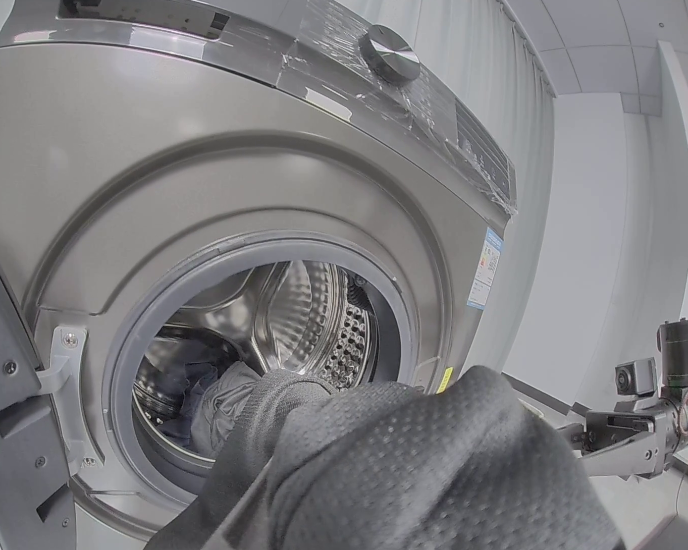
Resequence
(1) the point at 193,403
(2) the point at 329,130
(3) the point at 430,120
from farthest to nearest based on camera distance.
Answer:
1. (1) the point at 193,403
2. (3) the point at 430,120
3. (2) the point at 329,130

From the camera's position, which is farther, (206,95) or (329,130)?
(329,130)

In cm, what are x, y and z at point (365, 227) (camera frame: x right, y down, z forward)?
(1.9, -4.2, 23.4)

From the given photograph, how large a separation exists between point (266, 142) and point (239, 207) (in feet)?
0.161

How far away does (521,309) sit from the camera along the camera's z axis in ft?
6.758

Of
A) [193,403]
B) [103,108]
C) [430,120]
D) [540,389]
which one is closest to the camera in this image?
[103,108]

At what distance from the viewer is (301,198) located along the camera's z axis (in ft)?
0.639

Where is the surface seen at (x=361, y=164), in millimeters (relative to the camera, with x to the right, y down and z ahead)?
(16, -91, 213)

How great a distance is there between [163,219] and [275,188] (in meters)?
0.079

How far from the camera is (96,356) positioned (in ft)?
0.404

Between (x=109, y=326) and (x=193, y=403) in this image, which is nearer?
(x=109, y=326)

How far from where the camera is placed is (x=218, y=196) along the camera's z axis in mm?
160

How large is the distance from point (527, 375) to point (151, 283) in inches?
106.32

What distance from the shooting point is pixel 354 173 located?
0.699 feet

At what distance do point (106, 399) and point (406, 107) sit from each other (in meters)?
0.334

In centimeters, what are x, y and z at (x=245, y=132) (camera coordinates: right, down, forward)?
(-6.1, -9.5, 15.6)

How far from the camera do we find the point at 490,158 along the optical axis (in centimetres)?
31.6

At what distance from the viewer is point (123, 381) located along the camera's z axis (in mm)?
133

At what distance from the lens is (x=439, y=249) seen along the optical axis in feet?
0.952

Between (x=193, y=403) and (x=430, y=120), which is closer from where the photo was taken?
(x=430, y=120)

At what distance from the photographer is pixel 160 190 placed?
137mm

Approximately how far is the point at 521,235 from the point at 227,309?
6.644 ft

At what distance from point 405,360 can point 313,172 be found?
225 millimetres
